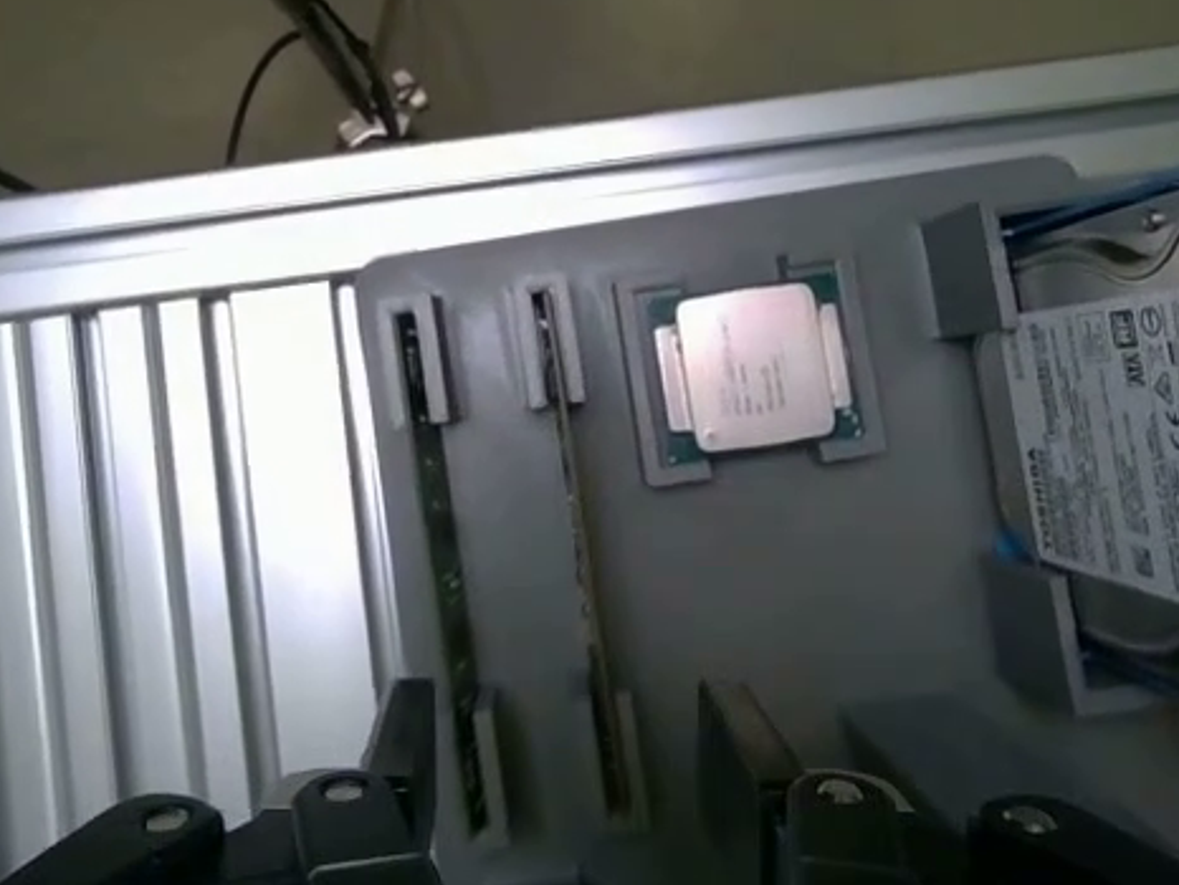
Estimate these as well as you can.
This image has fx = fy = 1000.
- will need to grip the processor chip at <757, 375>, how wide is it
Give it in m.
- about 0.038 m
